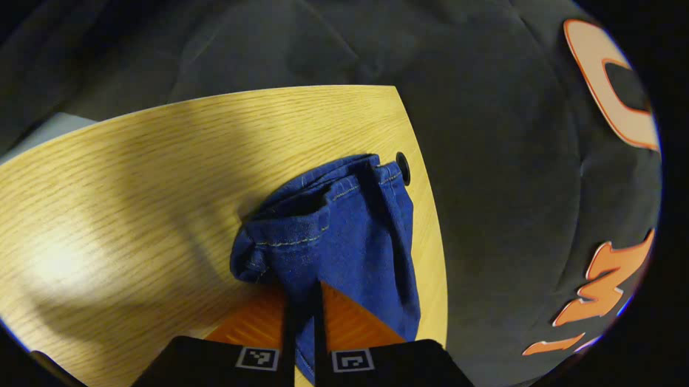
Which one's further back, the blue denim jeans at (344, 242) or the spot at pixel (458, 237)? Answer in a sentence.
From the camera's viewpoint, the farther of the blue denim jeans at (344, 242) and the spot at pixel (458, 237) is the spot at pixel (458, 237).
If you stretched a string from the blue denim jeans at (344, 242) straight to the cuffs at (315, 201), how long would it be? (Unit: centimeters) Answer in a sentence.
The distance from the blue denim jeans at (344, 242) to the cuffs at (315, 201) is 4.7 cm.
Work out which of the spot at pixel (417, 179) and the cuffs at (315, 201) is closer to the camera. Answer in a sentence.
The nearer to the camera, of the spot at pixel (417, 179) and the cuffs at (315, 201), is the cuffs at (315, 201).
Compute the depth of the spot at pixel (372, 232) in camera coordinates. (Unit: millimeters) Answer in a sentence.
The camera sees the spot at pixel (372, 232) at a depth of 230 mm.
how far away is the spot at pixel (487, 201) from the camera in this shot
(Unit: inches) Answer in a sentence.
The range from the camera to the spot at pixel (487, 201) is 17.0 in.
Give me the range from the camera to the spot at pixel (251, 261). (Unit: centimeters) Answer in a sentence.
In this image, the depth of the spot at pixel (251, 261) is roughly 12.7 cm.
